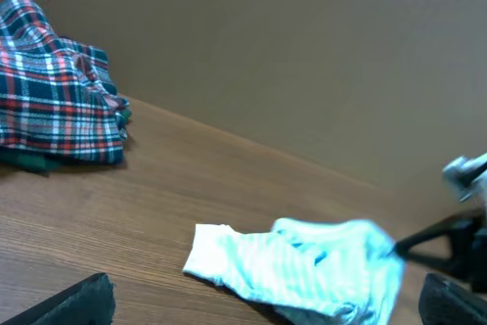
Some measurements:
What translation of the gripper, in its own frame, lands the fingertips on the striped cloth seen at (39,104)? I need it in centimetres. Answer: 23 to the left; 0 up; 24 forward
